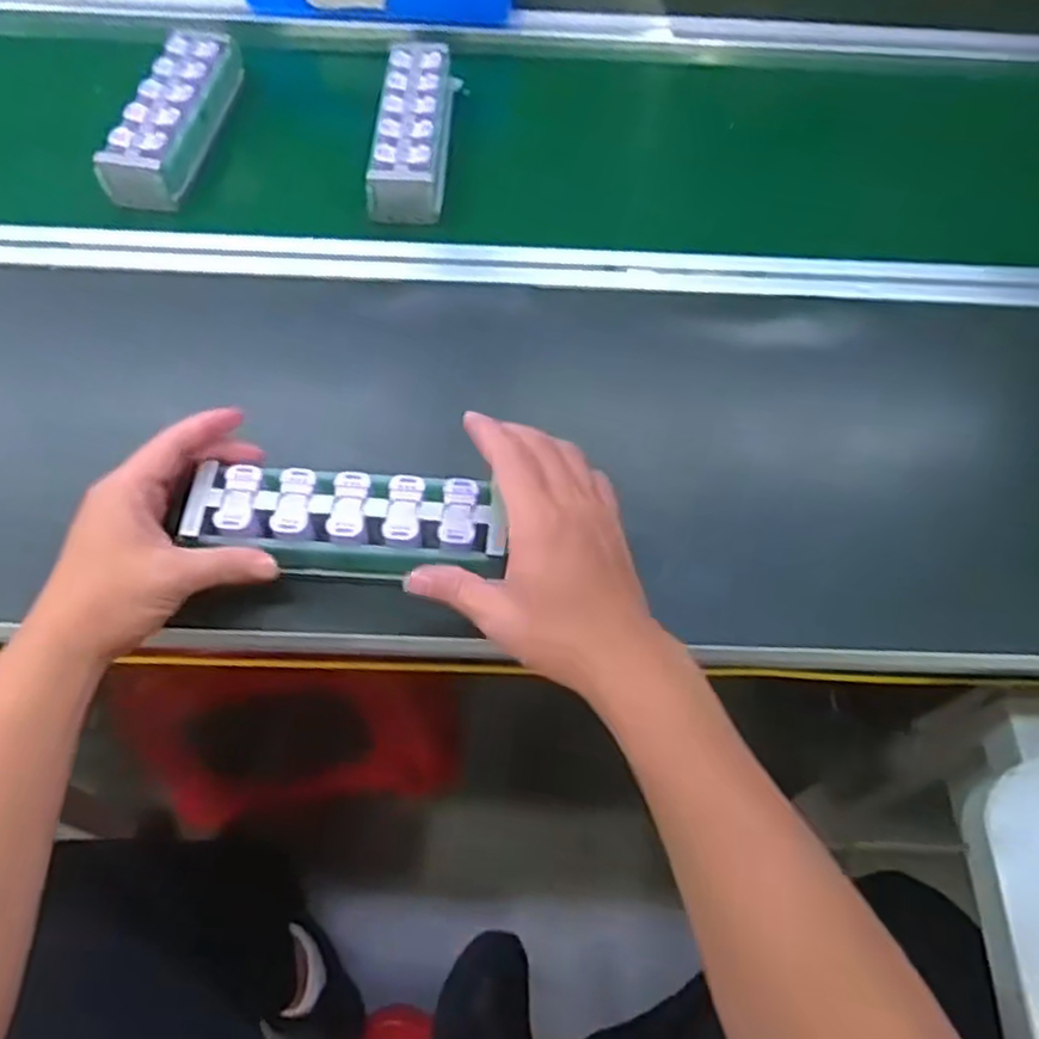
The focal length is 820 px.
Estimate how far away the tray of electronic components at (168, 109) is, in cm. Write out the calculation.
Edge pixels: (219, 33), (122, 207)
True span ≈ 17.2 cm
Span in the image = √((219 - 122)² + (207 - 33)²) = 199 px
Depth = focal length · true span / span in the image = 820 · 17.2 / 199 = 70.9 cm
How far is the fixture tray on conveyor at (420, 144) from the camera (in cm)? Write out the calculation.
Edge pixels: (428, 42), (398, 225)
True span ≈ 16.2 cm
Span in the image = √((428 - 398)² + (225 - 42)²) = 185 px
Depth = focal length · true span / span in the image = 820 · 16.2 / 185 = 71.8 cm
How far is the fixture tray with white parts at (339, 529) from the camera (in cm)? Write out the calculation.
Edge pixels: (180, 513), (506, 536)
True span ≈ 19.8 cm
Span in the image = √((506 - 180)² + (536 - 513)²) = 327 px
Depth = focal length · true span / span in the image = 820 · 19.8 / 327 = 49.7 cm
